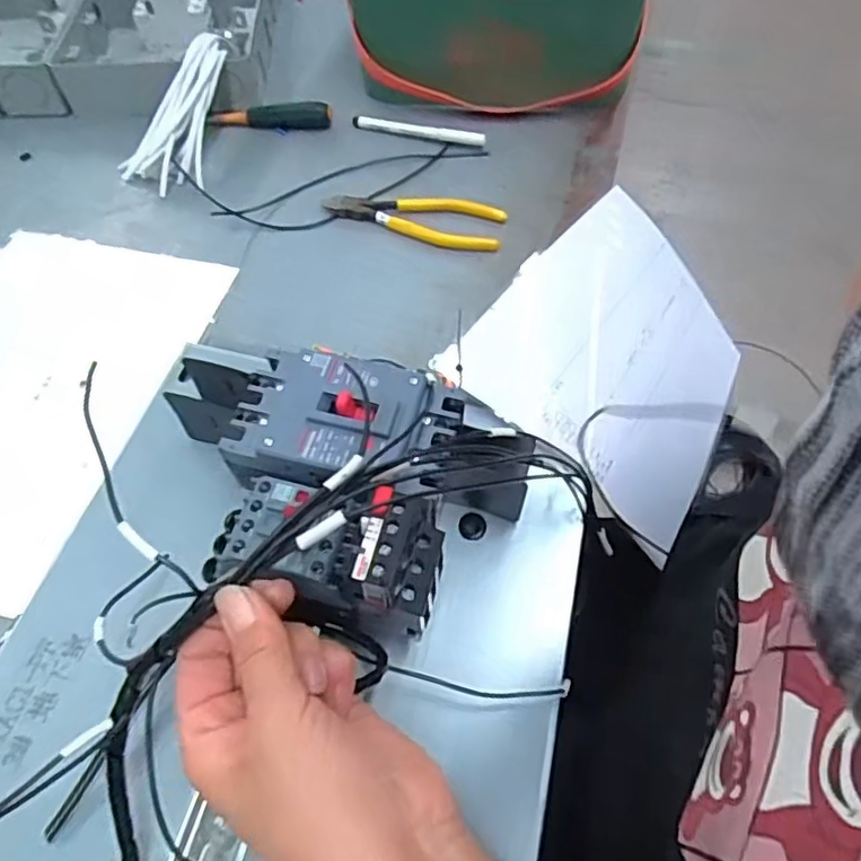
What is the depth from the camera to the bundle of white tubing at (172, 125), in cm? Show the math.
Opposite edges: (214, 33), (127, 182)
Actual size across the view ~ 16.7 cm
Apparent size = sqrt((214 - 127)**2 + (182 - 33)**2) = 173 px
Focal length ~ 660 px
Depth = focal length * actual size / apparent size = 660 * 16.7 / 173 = 63.7 cm
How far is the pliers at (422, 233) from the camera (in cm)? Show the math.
Opposite edges: (327, 201), (504, 223)
Actual size across the view ~ 16.1 cm
Apparent size = sqrt((504 - 327)**2 + (223 - 201)**2) = 178 px
Depth = focal length * actual size / apparent size = 660 * 16.1 / 178 = 59.7 cm
